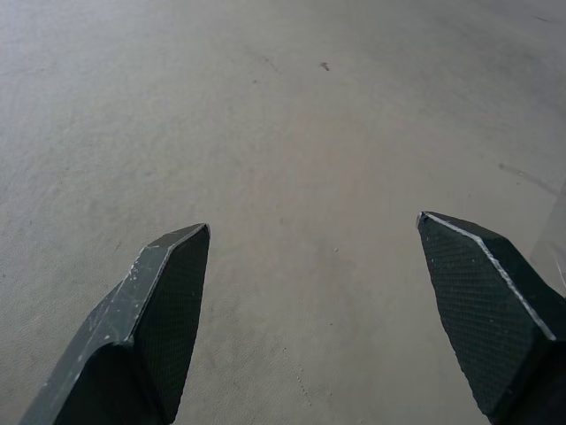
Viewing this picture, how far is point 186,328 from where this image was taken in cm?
8.3

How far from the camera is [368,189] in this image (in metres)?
0.172

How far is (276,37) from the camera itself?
239 millimetres

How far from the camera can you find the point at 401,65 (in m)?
0.250

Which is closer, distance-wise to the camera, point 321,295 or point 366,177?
point 321,295

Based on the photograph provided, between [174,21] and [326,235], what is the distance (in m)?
0.181

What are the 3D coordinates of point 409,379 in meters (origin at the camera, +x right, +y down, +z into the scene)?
(0.044, 0.058, 0.120)

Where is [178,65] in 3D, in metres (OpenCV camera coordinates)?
(-0.061, -0.086, 0.201)

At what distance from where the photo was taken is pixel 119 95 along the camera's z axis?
17.9 centimetres

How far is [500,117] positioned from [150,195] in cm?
22.7

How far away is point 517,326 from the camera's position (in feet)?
0.203

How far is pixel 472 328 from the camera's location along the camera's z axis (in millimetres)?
75

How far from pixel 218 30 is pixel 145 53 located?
0.181ft

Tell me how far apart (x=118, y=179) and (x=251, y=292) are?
7.6 cm

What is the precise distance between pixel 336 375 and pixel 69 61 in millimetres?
204

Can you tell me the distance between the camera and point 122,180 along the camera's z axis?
14.9 cm

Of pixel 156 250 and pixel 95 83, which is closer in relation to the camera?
pixel 156 250

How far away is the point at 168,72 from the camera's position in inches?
7.73

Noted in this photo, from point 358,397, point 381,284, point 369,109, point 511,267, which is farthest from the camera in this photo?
point 369,109

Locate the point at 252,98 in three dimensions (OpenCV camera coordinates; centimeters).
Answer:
(-1.7, -6.5, 19.7)

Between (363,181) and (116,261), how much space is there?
0.117 meters

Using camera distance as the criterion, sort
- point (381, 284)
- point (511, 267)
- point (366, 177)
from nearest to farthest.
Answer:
point (511, 267) → point (381, 284) → point (366, 177)

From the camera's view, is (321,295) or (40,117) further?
(40,117)
